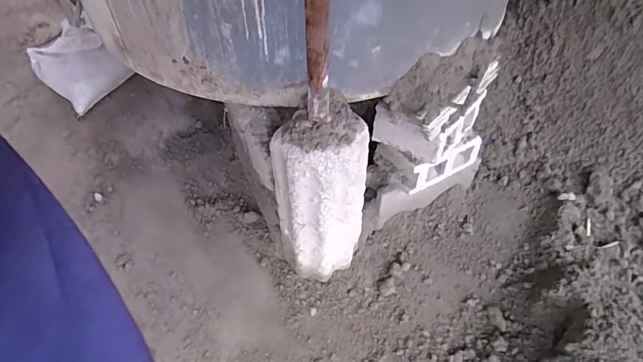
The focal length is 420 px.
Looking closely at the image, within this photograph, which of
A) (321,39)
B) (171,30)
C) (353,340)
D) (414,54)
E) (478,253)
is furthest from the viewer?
(478,253)

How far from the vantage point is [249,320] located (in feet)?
3.832

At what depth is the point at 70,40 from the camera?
5.441 ft

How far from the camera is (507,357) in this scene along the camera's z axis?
41.61 inches

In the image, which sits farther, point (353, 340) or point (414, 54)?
point (353, 340)

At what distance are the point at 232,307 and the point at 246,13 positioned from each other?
784mm

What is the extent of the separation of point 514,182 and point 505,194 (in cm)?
6.4

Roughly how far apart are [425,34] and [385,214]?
530mm

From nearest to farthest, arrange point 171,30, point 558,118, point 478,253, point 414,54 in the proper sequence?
point 171,30 → point 414,54 → point 478,253 → point 558,118

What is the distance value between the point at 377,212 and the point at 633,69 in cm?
107.2

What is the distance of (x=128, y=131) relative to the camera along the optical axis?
1.622 m

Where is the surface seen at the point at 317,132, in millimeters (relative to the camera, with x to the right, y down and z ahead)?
(-9, -100, 861)

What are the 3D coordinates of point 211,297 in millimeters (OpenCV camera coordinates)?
(-316, 334, 1210)

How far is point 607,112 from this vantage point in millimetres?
1477

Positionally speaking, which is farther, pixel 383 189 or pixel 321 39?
pixel 383 189

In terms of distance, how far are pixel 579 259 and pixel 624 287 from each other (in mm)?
124

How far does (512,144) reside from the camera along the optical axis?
149.7cm

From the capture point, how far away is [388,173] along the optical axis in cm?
122.3

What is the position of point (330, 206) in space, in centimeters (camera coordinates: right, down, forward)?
(2.0, 5.7, 94.4)

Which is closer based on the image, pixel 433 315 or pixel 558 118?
pixel 433 315

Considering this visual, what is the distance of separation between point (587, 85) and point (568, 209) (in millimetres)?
477

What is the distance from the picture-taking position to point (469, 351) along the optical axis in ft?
3.563

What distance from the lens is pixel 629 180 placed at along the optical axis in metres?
1.417
